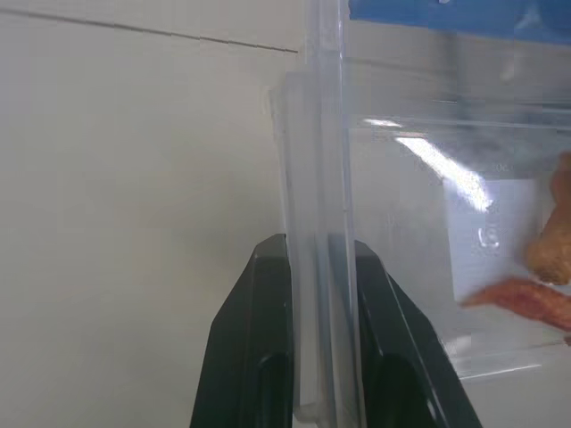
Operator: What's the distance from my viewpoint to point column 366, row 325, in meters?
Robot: 0.06 m.
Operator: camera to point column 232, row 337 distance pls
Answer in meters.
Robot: 0.06 m.
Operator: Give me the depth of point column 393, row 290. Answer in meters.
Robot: 0.07 m.
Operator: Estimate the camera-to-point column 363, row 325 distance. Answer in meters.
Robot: 0.06 m.
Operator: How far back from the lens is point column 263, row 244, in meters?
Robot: 0.08 m.
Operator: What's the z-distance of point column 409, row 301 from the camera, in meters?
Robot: 0.07 m.
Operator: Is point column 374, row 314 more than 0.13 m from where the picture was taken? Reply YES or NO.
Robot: NO.
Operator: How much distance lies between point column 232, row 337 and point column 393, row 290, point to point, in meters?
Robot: 0.03 m.
